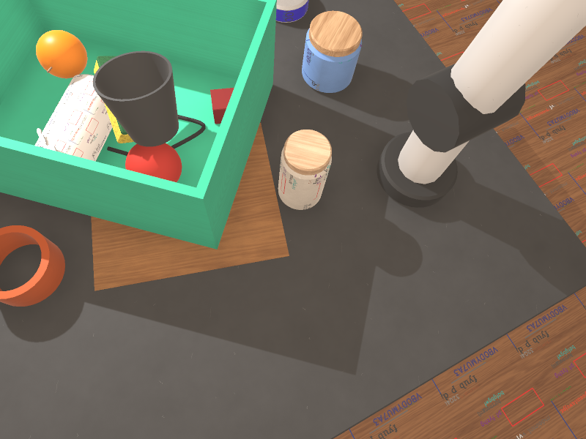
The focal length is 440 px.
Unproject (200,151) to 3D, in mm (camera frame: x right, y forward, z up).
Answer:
(-142, 668, 105)

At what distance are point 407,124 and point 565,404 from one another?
1.140 meters

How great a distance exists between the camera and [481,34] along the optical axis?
418mm

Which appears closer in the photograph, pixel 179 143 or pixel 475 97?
pixel 475 97

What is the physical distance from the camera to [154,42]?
2.270 feet

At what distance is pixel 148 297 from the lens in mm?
584

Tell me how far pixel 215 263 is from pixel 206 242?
1.32 inches

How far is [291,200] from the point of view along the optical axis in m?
0.617

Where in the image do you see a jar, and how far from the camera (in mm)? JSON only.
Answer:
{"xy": [331, 51], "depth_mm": 643}

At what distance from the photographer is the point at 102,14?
0.664 metres

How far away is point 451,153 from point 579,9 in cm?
24.0

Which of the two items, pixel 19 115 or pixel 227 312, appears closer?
pixel 227 312

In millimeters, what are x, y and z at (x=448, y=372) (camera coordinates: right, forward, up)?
(477, 1341, -470)

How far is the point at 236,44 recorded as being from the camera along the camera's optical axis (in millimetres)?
650

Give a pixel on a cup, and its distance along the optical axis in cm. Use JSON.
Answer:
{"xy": [138, 80], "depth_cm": 53.5}

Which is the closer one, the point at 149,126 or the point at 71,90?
the point at 149,126

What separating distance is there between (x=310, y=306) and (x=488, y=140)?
406 mm

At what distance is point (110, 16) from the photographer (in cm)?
66.3

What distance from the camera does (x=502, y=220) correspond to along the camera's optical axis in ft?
2.184
